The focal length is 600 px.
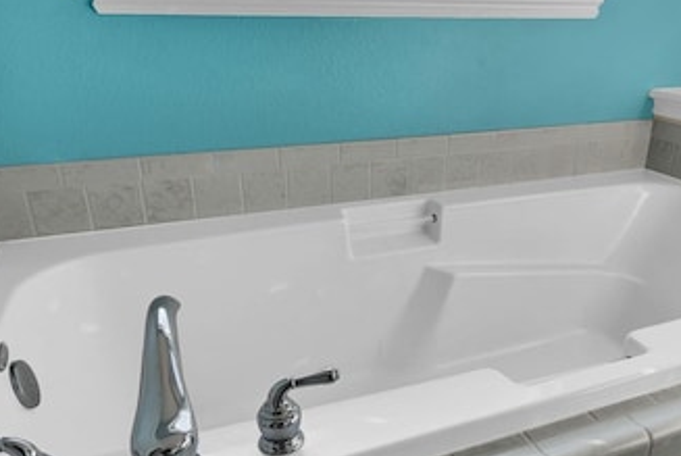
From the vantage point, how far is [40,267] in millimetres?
1271

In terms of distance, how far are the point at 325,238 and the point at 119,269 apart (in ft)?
1.47

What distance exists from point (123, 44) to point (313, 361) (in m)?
0.82

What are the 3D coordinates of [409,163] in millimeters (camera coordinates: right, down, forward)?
(190, -169, 1583)

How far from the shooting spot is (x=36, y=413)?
1040mm

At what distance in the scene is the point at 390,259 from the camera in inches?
59.3

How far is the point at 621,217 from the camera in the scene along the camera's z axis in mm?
1707

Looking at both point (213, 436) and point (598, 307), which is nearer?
point (213, 436)

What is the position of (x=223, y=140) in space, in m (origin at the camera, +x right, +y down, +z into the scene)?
(-0.26, -0.20, 1.44)

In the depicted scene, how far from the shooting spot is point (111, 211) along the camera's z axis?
1.42m

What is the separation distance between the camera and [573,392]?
80 centimetres

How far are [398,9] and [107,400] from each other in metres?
1.05

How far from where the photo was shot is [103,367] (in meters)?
1.26

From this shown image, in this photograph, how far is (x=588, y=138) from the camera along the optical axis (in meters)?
1.75

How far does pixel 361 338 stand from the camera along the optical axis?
152 centimetres

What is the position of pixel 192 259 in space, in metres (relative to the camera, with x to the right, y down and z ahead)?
(-0.31, 0.07, 1.37)

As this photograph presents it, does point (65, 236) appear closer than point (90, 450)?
No

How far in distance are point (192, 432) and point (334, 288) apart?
811mm

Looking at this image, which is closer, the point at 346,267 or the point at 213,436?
the point at 213,436

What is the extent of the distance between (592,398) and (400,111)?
36.6 inches

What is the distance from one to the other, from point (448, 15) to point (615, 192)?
72 cm

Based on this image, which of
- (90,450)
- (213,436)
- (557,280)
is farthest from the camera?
(557,280)

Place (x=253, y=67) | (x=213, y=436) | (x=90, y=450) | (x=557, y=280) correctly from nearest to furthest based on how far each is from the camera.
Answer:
(x=213, y=436), (x=90, y=450), (x=253, y=67), (x=557, y=280)
